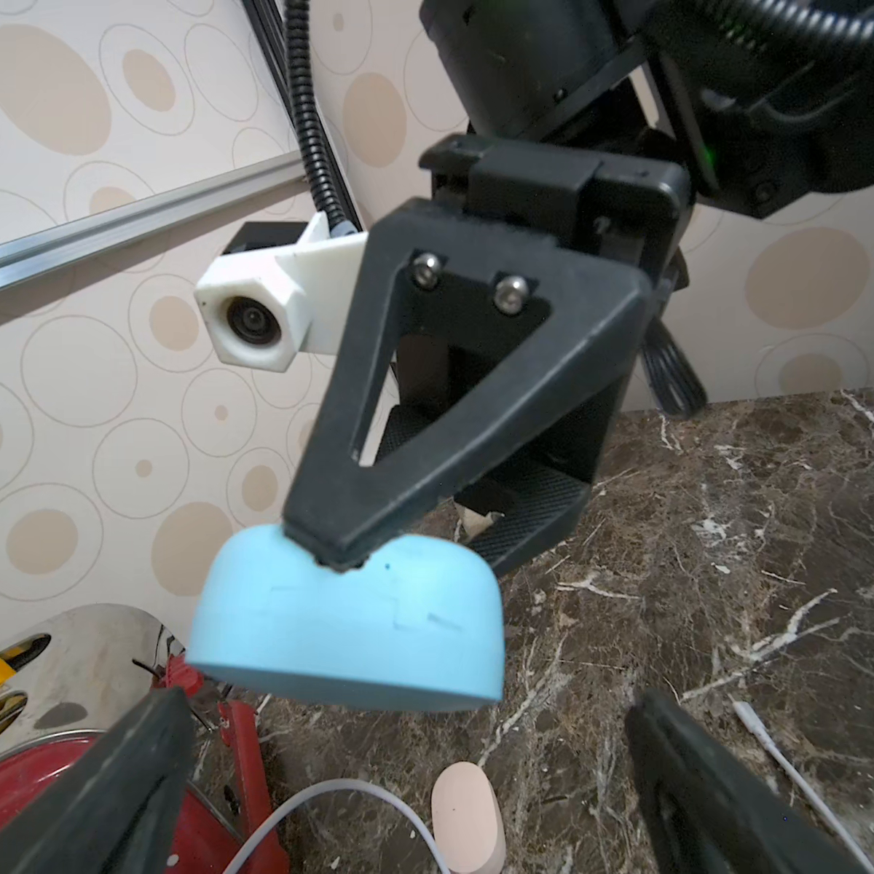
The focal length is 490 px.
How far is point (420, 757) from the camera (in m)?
0.369
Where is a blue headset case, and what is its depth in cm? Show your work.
Pixel: (347, 637)
Opposite edges: (196, 608), (503, 630)
Size in the image = sqrt((503 - 196)^2 + (630 - 608)^2) = 308 px
True size ≈ 5.5 cm
Depth = focal length * true size / size in the image = 490 * 5.5 / 308 = 8.8 cm
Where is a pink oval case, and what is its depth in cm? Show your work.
Pixel: (467, 816)
Opposite edges: (432, 828), (500, 813)
Size in the image = sqrt((500 - 432)^2 + (828 - 813)^2) = 70 px
True size ≈ 4.3 cm
Depth = focal length * true size / size in the image = 490 * 4.3 / 70 = 30.1 cm
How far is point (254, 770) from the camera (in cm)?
37.7
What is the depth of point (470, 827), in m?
0.291
